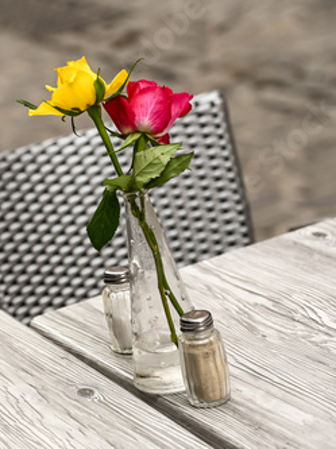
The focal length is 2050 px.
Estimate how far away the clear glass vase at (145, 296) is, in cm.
181.4
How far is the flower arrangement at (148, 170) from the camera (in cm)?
175.7
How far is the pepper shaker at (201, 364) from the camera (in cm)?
177.5
